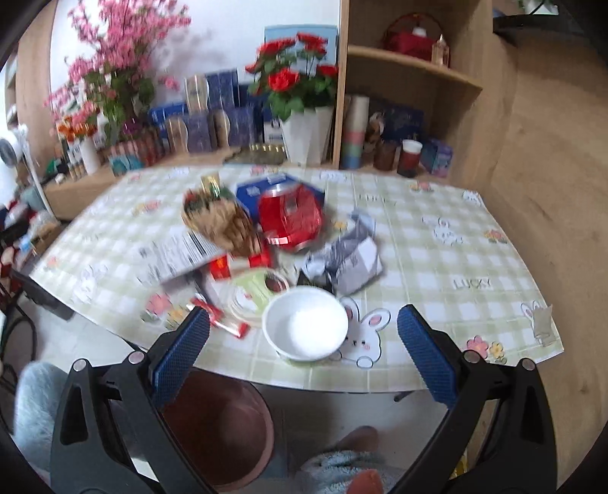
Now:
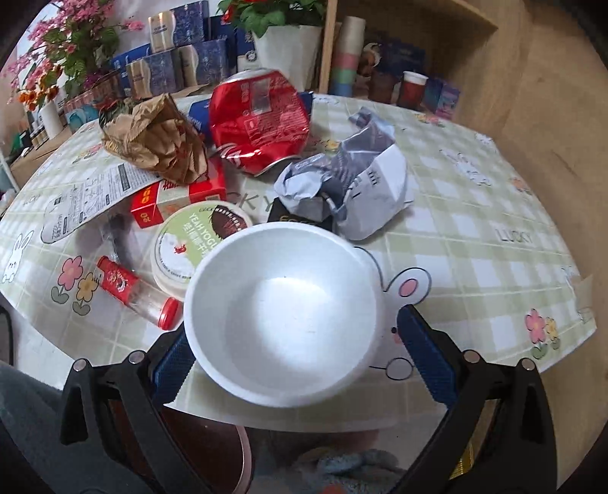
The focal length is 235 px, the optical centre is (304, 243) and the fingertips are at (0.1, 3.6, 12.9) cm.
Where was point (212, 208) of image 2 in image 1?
[265, 273]
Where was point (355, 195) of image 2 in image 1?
[342, 272]
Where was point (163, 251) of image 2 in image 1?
[238, 297]
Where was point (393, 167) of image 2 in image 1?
[368, 252]
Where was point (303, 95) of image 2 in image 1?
[318, 194]
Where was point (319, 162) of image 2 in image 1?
[324, 254]
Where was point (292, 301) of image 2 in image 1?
[308, 324]
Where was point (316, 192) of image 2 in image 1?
[322, 271]
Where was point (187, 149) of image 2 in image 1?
[247, 237]
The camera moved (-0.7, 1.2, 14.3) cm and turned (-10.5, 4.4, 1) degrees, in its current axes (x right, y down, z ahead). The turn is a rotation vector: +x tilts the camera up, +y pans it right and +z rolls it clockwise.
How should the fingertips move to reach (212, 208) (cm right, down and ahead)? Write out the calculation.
Same point in image 1: (265, 273)
Lens distortion: too large to triangulate
Estimated depth ≈ 17.2 cm
Right of the camera ≈ -7.1 cm
Down from the camera ≈ -2.7 cm
From the fingertips = (right, down, depth) − fingertips = (-7.1, -2.7, 17.2) − (0.1, 3.6, 12.9) = (-7.2, -6.3, 4.3) cm
Between the fingers? no
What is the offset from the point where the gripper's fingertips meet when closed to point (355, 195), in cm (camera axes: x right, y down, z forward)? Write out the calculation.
Same point in image 1: (342, 272)
Lens distortion: small
With the camera's turn undone = (342, 272) rotated by (10.5, -4.4, -1) degrees = (324, 228)
Disparity in y = 228 − 195 = 33 px
Pixels from centre = 228 − 243 = -15 px
Depth = (focal length × move down − pixels from centre × move ahead) ÷ disparity = (235 × 1.2 − (-15) × 14.3) ÷ 33 = (282 − (-214.5)) ÷ 33 = 496.5 ÷ 33 = 15.0 cm
Right of the camera ≈ 3.4 cm
Down from the camera ≈ -3.2 cm
From the fingertips = (right, down, depth) − fingertips = (3.4, -3.2, 15.0) − (0.1, 3.6, 12.9) = (3.3, -6.8, 2.1) cm
Between the fingers? no
